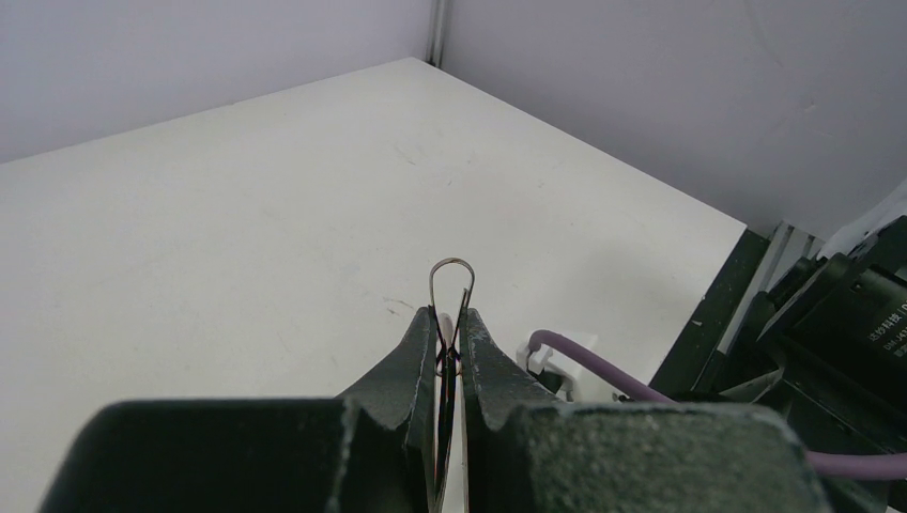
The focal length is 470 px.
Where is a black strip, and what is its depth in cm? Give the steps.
Location: (681, 368)
Opposite edges: (698, 306), (727, 324)
Apparent span = √((727 − 698)² + (324 − 306)²) = 34 px
Physical span ≈ 3.7 cm
Depth = focal length × physical span ÷ apparent span = 470 × 3.7 ÷ 34 = 51.1 cm
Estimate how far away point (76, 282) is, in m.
0.437
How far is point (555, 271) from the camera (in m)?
0.547
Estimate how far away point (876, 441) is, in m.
0.204
